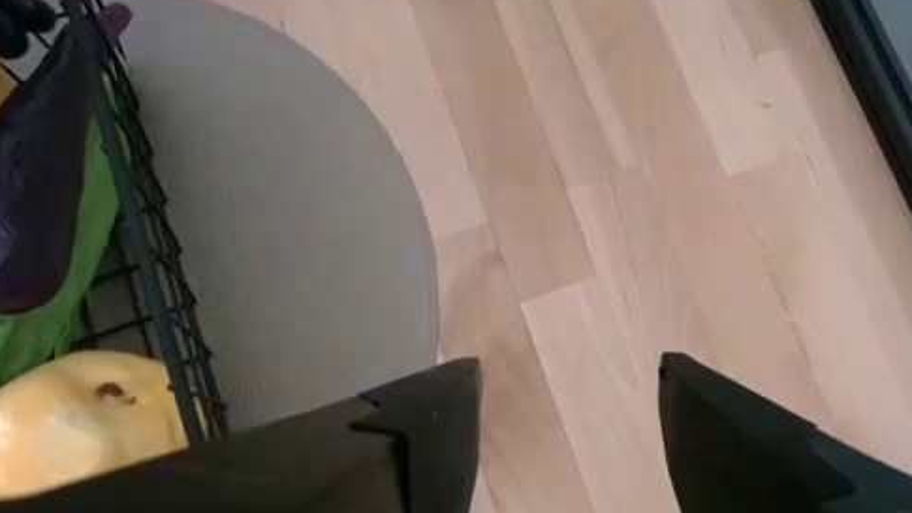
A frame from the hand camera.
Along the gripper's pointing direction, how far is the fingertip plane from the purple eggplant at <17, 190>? 10.4 cm forward.
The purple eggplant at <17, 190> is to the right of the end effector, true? No.
